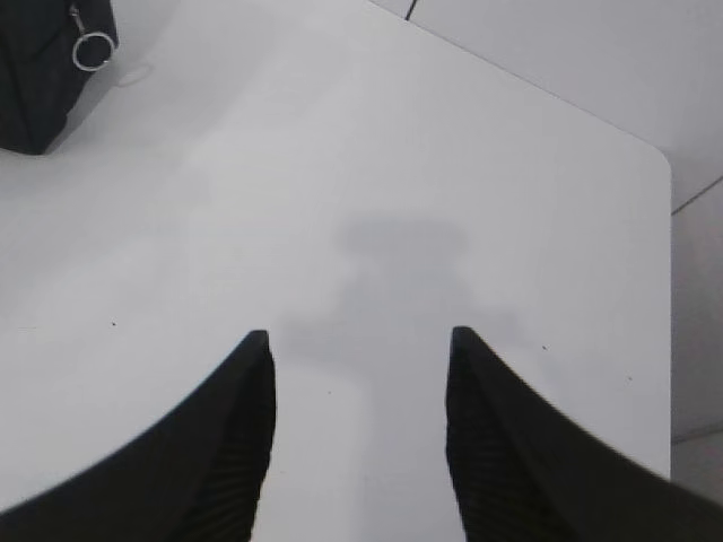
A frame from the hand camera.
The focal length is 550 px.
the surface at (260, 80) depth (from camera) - 49 cm
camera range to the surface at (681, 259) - 71 cm
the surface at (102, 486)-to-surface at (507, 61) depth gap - 54 cm
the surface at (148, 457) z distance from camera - 7 cm
